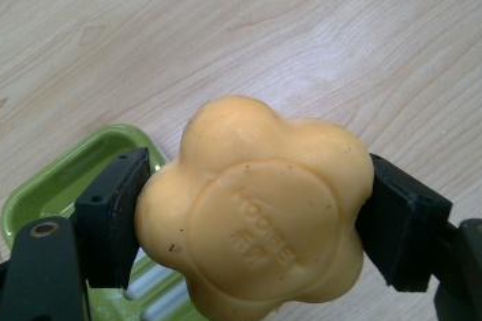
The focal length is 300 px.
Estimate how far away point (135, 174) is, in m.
0.083
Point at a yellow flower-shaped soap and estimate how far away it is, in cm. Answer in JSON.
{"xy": [247, 208], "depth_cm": 6.6}
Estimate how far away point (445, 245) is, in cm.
6.6
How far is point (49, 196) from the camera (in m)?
0.175
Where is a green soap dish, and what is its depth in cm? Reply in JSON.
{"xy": [153, 305], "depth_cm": 17.6}
